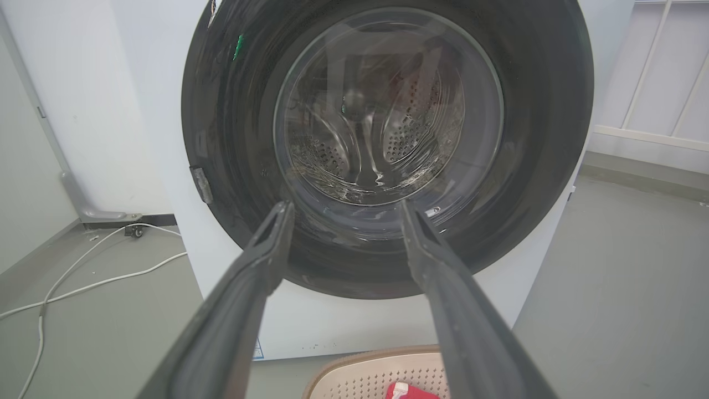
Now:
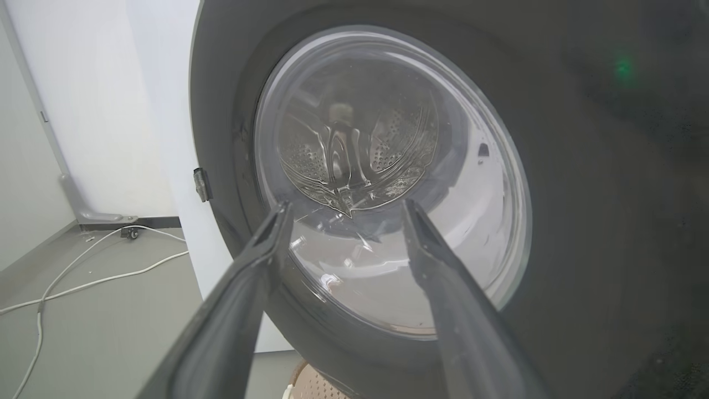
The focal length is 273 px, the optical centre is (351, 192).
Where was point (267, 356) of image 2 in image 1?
[277, 362]
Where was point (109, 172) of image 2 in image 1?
[111, 168]
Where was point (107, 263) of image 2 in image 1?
[111, 263]
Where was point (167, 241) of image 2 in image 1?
[172, 239]
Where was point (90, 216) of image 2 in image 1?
[92, 214]
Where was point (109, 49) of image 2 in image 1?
[104, 38]
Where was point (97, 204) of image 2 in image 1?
[100, 202]
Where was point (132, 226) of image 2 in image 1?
[136, 224]
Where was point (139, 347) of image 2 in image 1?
[143, 353]
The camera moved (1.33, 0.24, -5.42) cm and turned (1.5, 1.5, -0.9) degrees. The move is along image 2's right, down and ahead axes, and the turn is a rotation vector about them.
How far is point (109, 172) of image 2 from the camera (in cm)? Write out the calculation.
Same point in image 1: (111, 168)
Lens distortion: too large to triangulate
Estimated depth: about 96.3 cm
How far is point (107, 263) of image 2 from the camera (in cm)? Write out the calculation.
Same point in image 1: (111, 263)
Lens distortion: too large to triangulate
Estimated depth: about 89.9 cm
